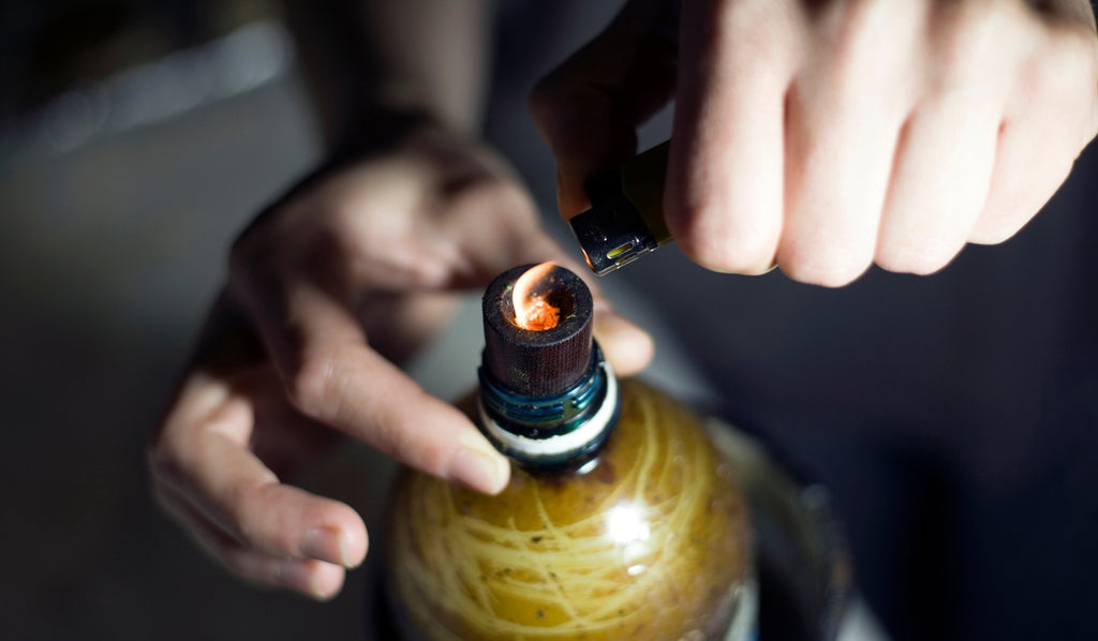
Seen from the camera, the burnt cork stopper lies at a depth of 26 centimeters.
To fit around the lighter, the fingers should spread 2 centimeters.
